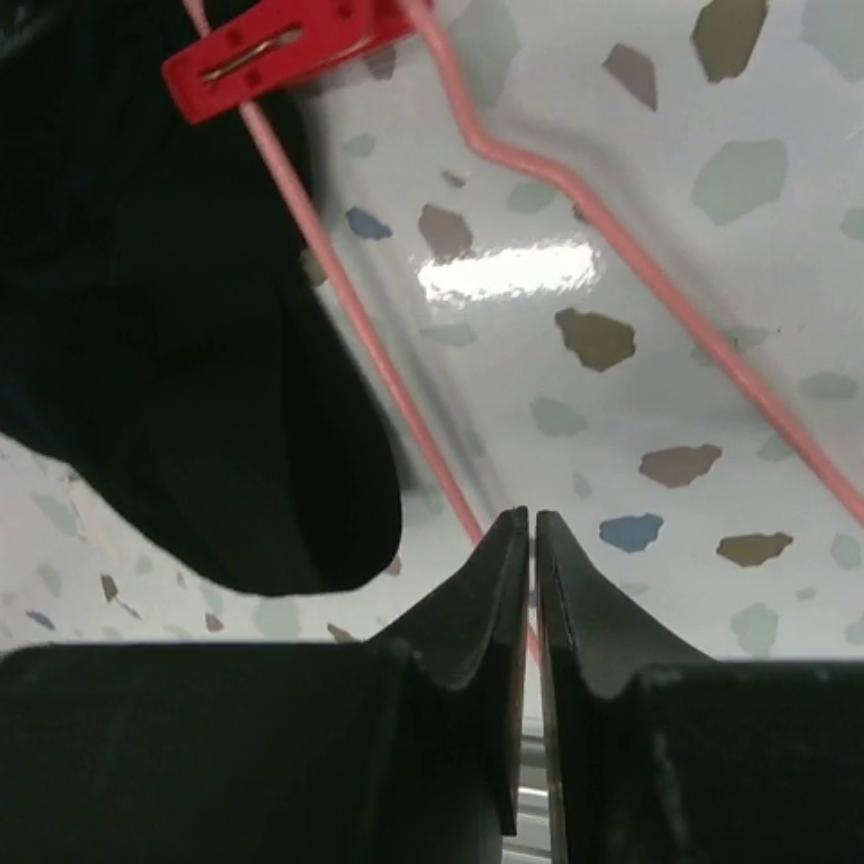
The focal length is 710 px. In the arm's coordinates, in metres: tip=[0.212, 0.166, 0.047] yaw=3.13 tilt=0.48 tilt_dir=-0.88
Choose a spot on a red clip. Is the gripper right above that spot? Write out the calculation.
Red clip: at (279, 44)
Spot straight below the gripper: (582, 437)
Gap right in the picture ≈ -0.054 m
Gap up in the picture ≈ 0.090 m
Picture right, in the arm's axes = (cos(yaw), sin(yaw)) = (cos(3.13), sin(3.13)) = (-1.000, 0.012)
Picture up, in the arm's axes = (-sin(yaw), cos(yaw)) = (-0.012, -1.000)
Move = gap right * picture right + gap up * picture up = -0.054 * (-1.000, 0.012) + 0.090 * (-0.012, -1.000) = (0.053, -0.091) m
New position = tip + move = (0.212, 0.166) + (0.053, -0.091) = (0.265, 0.075) m
Distance to move = sqrt(0.053^2 + (-0.091)^2) = 0.105 m
Lined up (within 0.02 m)? 0.105 >= 0.02, so no
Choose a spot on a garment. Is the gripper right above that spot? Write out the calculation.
Garment: at (139, 332)
Spot straight below the gripper: (582, 437)
Gap right in the picture ≈ -0.108 m
Gap up in the picture ≈ 0.027 m
Picture right, in the arm's axes = (cos(yaw), sin(yaw)) = (cos(3.13), sin(3.13)) = (-1.000, 0.012)
Picture up, in the arm's axes = (-sin(yaw), cos(yaw)) = (-0.012, -1.000)
Move = gap right * picture right + gap up * picture up = -0.108 * (-1.000, 0.012) + 0.027 * (-0.012, -1.000) = (0.108, -0.028) m
New position = tip + move = (0.212, 0.166) + (0.108, -0.028) = (0.320, 0.138) m
Distance to move = sqrt(0.108^2 + (-0.028)^2) = 0.112 m
Lined up (within 0.02 m)? 0.112 >= 0.02, so no
